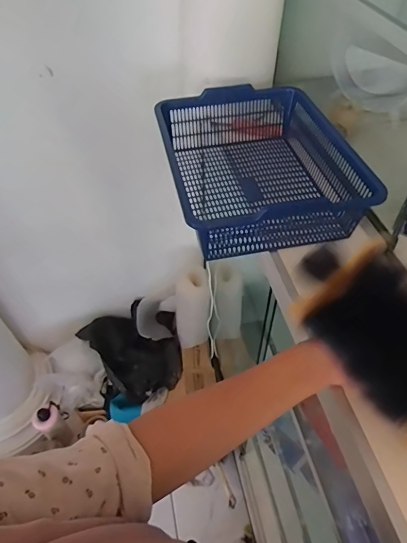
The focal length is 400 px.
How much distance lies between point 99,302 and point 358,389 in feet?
4.494

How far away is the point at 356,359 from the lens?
0.420 m

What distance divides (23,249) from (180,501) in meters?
0.984

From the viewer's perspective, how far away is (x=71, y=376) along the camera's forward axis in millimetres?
1325

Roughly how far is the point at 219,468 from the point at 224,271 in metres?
0.616

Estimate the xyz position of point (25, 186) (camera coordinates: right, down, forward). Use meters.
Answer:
(-0.519, -0.248, 1.153)

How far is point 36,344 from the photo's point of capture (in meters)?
1.464

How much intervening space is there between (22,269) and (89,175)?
44.2 cm

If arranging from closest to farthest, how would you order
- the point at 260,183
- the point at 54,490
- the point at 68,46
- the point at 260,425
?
the point at 54,490
the point at 260,425
the point at 260,183
the point at 68,46

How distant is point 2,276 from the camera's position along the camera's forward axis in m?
1.398

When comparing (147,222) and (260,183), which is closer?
(260,183)

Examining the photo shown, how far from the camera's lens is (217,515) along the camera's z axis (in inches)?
48.43

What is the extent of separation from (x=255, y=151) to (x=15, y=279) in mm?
1073

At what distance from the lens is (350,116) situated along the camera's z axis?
77.2cm

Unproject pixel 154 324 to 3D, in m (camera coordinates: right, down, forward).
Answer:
(-0.178, 0.193, 1.433)

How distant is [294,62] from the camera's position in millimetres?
840

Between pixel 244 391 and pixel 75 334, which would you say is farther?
pixel 75 334

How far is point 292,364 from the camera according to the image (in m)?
0.415

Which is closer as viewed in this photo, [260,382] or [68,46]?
[260,382]

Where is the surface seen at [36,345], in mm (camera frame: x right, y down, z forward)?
(-619, 274, 1466)

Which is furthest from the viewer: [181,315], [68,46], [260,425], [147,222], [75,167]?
[147,222]

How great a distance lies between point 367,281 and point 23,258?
4.145 ft

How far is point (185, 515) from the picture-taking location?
1255mm
